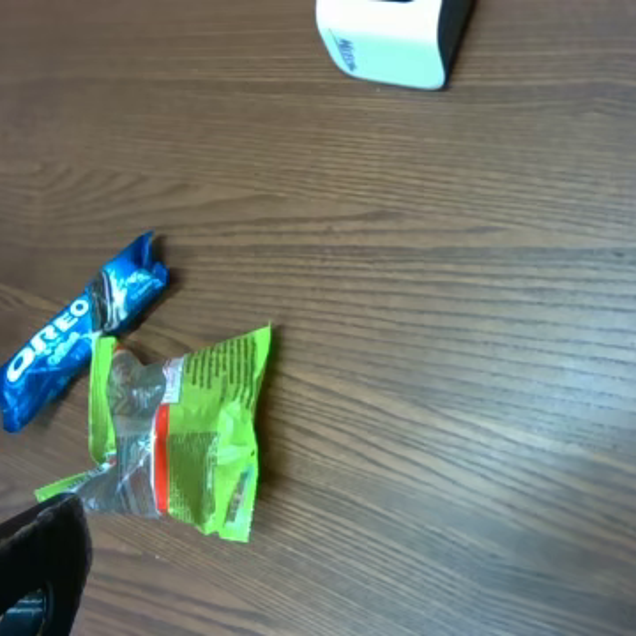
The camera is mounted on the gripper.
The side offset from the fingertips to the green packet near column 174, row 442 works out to 12.5 cm to the left.
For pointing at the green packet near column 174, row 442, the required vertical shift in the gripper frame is down.
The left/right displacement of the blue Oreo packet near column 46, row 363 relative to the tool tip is 25.1 cm to the left.
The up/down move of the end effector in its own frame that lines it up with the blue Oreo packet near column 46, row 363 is 14.9 cm down.
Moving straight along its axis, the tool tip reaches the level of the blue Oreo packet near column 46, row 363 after 31.9 cm.
